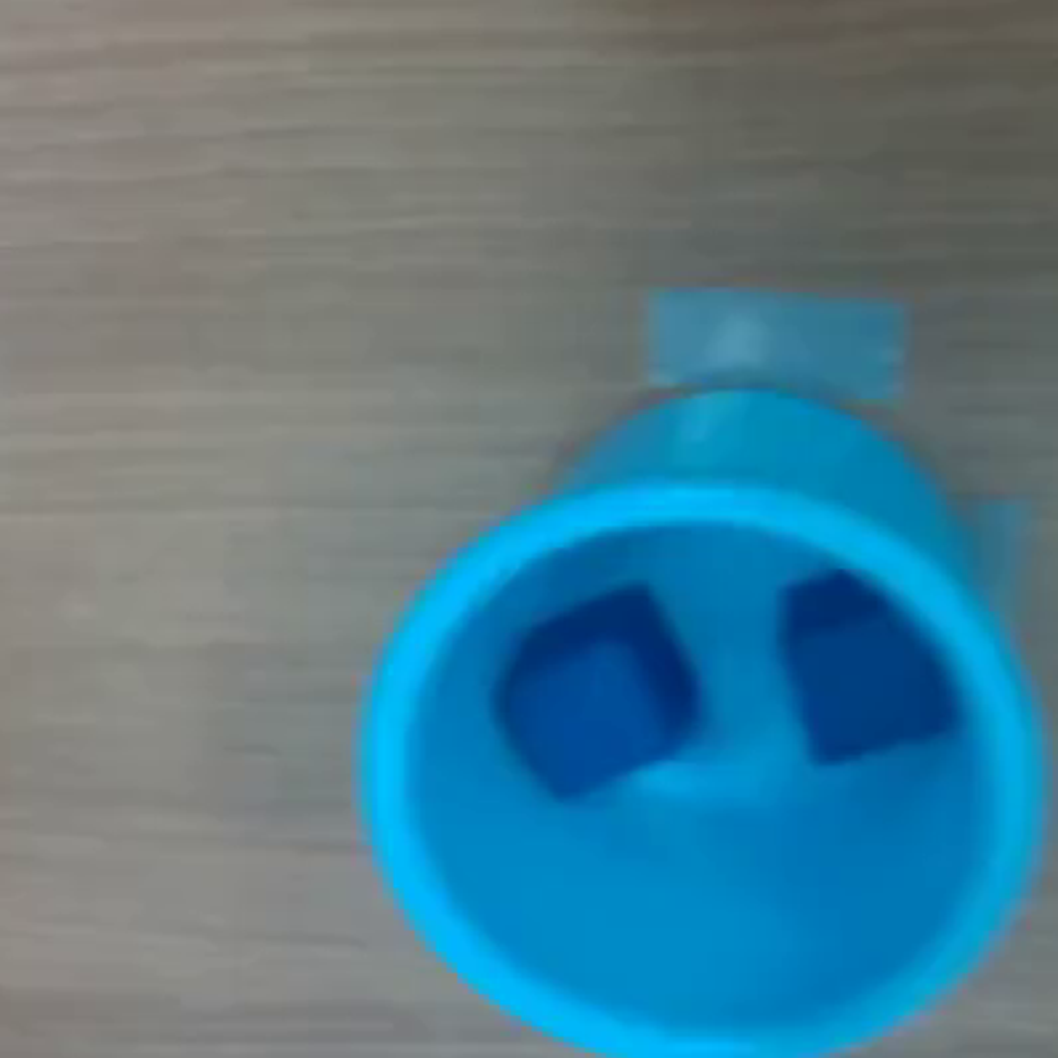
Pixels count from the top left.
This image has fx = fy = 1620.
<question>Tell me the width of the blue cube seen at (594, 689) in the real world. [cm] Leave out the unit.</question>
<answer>3.5</answer>
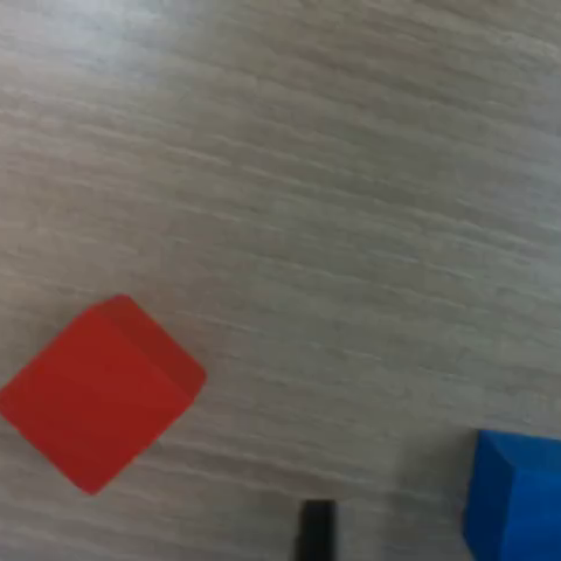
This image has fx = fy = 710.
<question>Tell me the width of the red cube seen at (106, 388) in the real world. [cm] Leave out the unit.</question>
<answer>3.3</answer>
